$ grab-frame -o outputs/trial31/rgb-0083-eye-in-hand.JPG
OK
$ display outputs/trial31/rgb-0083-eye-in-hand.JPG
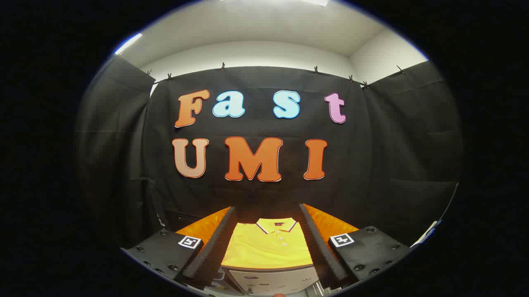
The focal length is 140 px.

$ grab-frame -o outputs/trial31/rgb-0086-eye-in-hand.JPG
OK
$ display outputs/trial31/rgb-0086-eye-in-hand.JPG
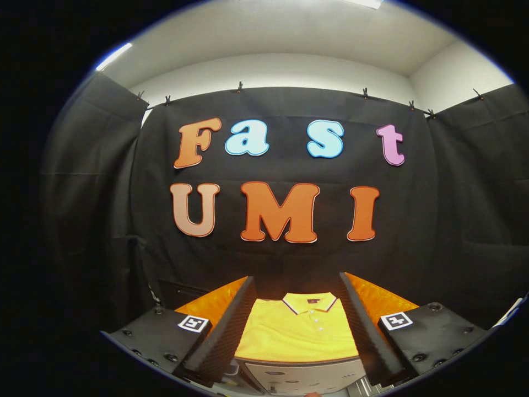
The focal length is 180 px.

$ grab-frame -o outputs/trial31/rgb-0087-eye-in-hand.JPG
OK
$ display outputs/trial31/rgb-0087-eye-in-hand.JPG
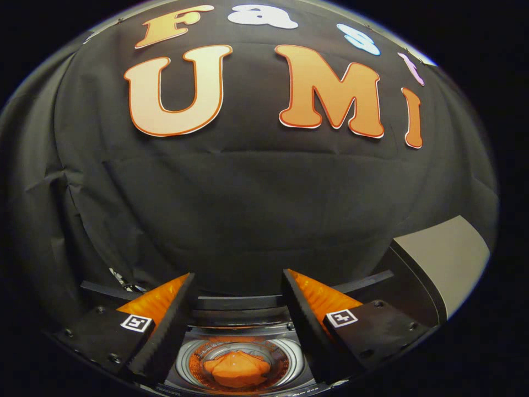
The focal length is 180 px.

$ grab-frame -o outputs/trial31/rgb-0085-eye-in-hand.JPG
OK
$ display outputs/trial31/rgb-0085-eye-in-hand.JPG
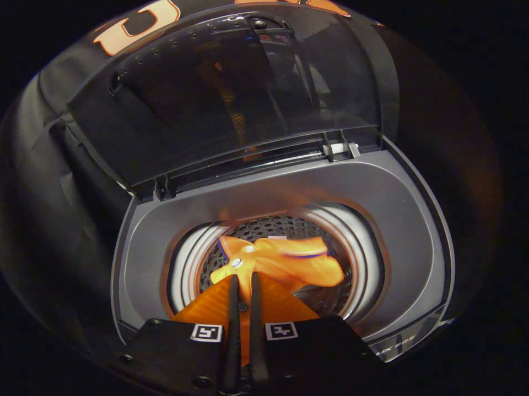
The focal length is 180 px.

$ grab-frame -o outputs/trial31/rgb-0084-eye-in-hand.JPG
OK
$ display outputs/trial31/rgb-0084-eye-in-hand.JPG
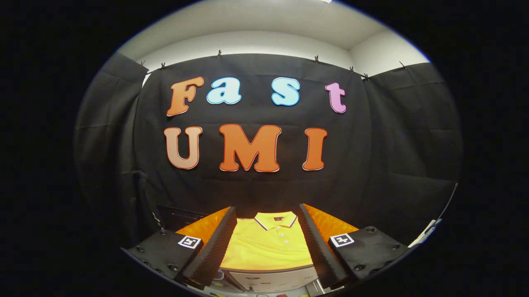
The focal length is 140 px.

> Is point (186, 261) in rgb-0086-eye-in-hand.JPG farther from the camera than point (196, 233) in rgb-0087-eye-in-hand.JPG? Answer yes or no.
Yes.
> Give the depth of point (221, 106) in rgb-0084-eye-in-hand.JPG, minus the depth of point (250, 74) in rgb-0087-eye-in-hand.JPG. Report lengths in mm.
412 mm.
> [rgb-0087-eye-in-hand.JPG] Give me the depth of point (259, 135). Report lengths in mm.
445 mm.
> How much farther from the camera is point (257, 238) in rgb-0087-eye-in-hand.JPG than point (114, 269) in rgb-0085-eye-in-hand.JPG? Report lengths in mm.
425 mm.
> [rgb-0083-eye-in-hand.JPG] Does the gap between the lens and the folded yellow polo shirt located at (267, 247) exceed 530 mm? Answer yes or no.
No.
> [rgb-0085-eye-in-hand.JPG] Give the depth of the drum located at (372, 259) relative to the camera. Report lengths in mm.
179 mm.
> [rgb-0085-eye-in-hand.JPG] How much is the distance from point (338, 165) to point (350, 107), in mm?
78 mm.
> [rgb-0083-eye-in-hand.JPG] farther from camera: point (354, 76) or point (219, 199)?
Point (354, 76).
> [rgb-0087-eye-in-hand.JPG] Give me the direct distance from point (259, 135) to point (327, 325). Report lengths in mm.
462 mm.
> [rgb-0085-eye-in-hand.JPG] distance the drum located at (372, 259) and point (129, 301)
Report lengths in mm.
305 mm.
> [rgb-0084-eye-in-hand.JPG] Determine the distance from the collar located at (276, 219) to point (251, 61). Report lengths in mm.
1164 mm.
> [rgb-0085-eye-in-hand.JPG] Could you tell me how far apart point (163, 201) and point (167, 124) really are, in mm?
118 mm.
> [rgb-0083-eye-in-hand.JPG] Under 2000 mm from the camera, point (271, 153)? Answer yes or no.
Yes.
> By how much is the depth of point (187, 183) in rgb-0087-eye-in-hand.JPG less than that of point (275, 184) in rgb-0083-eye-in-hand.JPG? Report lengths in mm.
374 mm.
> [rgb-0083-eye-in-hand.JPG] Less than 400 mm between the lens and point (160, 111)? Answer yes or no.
No.
